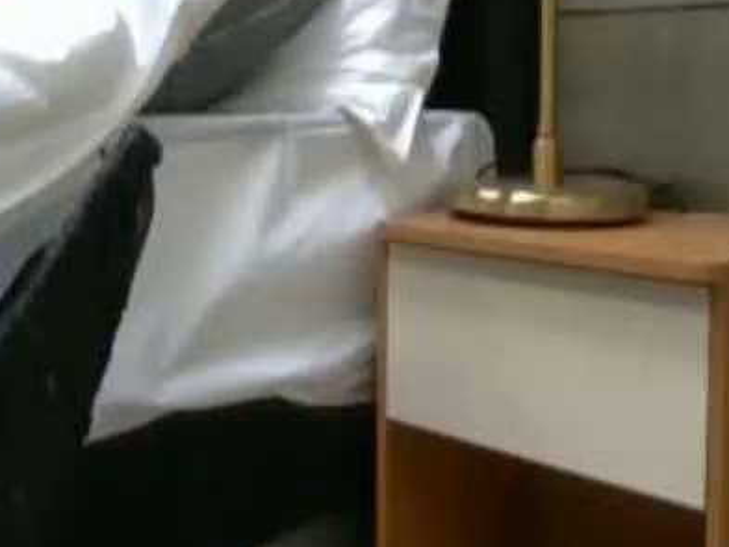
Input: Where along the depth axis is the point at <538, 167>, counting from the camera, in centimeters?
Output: 94.5 centimeters
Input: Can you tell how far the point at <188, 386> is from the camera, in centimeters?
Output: 83.0 centimeters
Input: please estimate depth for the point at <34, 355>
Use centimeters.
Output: 10.1 centimeters
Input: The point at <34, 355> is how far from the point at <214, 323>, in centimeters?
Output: 75.2 centimeters
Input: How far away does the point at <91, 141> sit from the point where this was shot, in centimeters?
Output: 74.4 centimeters
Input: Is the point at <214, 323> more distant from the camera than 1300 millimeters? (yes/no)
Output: no
